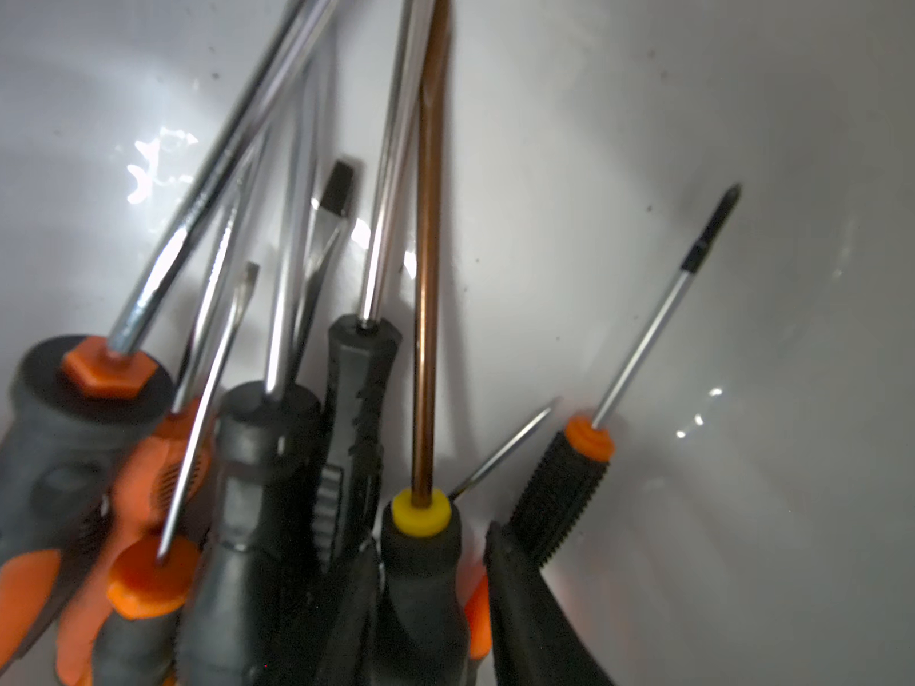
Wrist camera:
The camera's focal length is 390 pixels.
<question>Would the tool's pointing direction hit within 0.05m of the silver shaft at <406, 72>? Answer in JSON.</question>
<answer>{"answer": false}</answer>
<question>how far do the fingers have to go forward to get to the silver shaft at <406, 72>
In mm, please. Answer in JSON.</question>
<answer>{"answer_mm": 16}</answer>
